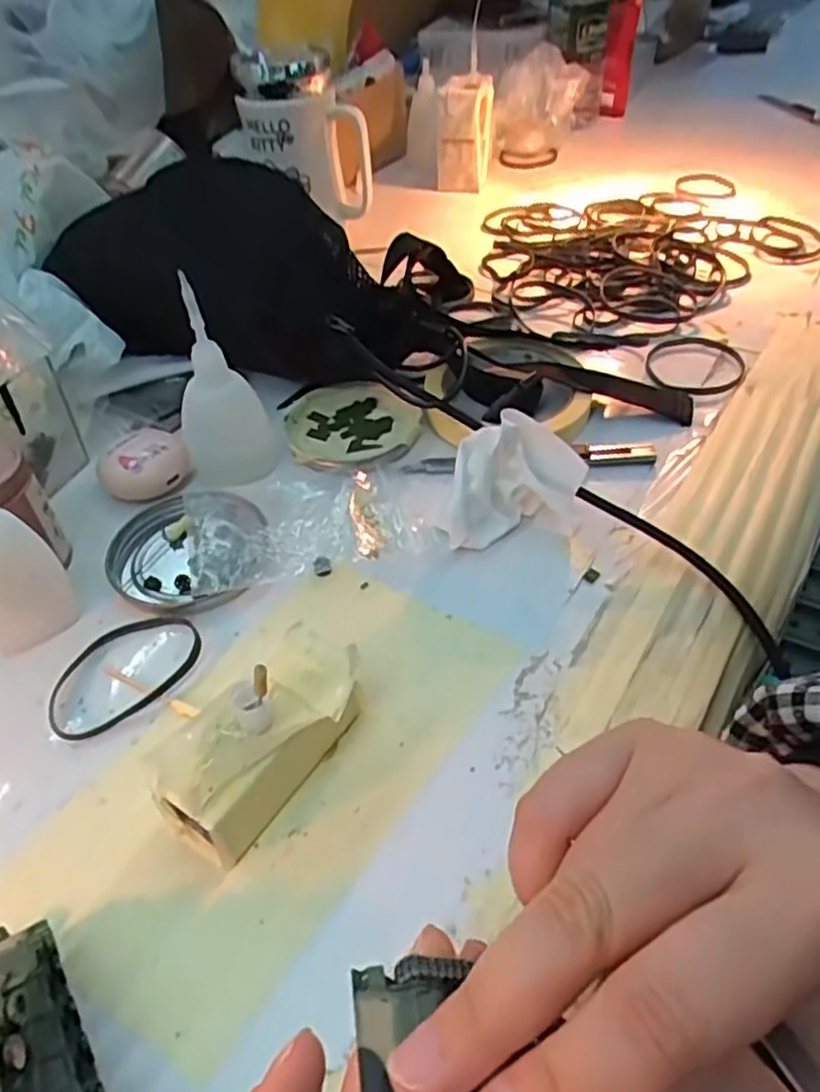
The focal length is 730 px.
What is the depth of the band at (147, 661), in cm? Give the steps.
Edges: (48, 723), (198, 632)
True size ~ 7.8 cm
Size in the image = sqrt((198 - 48)**2 + (723 - 632)**2) = 175 px
Depth = focal length * true size / size in the image = 730 * 7.8 / 175 = 32.5 cm
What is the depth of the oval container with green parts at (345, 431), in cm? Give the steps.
Edges: (285, 435), (423, 414)
True size ~ 8.4 cm
Size in the image = sqrt((423 - 285)**2 + (435 - 414)**2) = 140 px
Depth = focal length * true size / size in the image = 730 * 8.4 / 140 = 43.8 cm
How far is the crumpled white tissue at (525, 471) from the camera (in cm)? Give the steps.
Edges: (453, 479), (585, 479)
True size ~ 6.6 cm
Size in the image = 585 - 453 = 132 px
Depth = focal length * true size / size in the image = 730 * 6.6 / 132 = 36.5 cm
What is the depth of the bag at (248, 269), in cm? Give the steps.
Edges: (42, 266), (455, 339)
True size ~ 26.7 cm
Size in the image = sqrt((455 - 42)**2 + (339 - 266)**2) = 419 px
Depth = focal length * true size / size in the image = 730 * 26.7 / 419 = 46.5 cm
